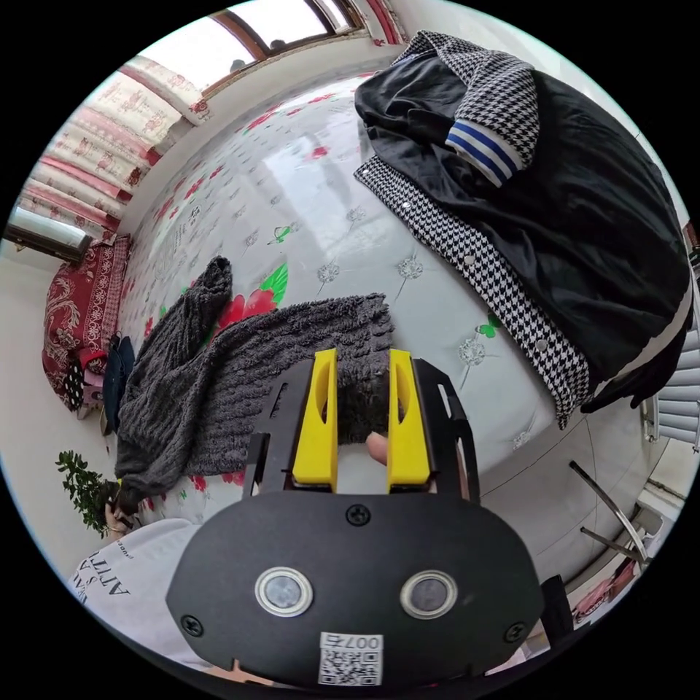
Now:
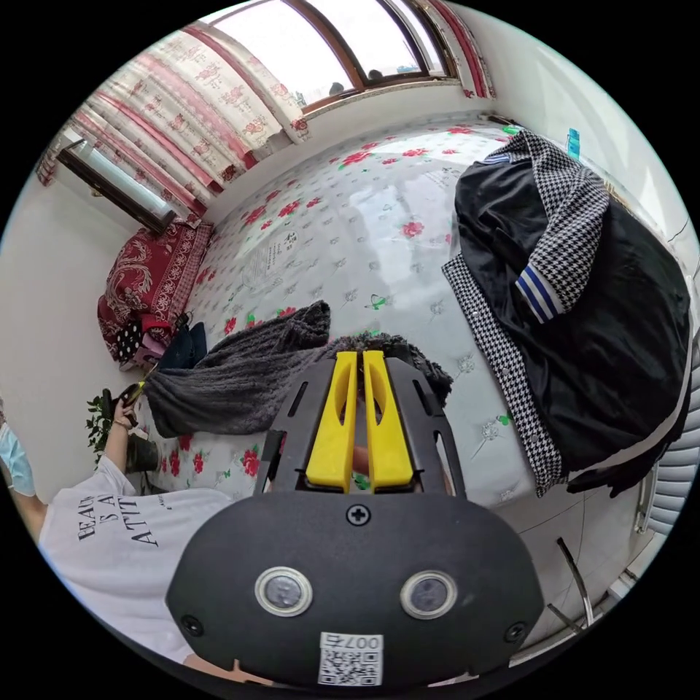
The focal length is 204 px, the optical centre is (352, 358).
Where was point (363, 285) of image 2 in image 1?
[265, 223]
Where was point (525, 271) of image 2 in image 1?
[454, 127]
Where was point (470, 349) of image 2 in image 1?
[411, 248]
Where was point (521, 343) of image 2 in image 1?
[480, 219]
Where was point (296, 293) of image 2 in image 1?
[199, 263]
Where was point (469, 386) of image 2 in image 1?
[423, 296]
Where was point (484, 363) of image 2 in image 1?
[435, 260]
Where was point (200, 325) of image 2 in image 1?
[126, 339]
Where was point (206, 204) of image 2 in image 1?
[118, 216]
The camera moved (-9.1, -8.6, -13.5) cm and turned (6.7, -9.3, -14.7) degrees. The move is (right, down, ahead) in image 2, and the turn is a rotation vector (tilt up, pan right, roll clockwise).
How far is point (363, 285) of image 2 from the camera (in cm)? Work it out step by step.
Same point in image 1: (265, 223)
Lens distortion: too large to triangulate
Depth ≈ 60.0 cm
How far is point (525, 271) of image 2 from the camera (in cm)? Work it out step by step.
Same point in image 1: (454, 127)
Lens distortion: too large to triangulate
Depth ≈ 28.4 cm
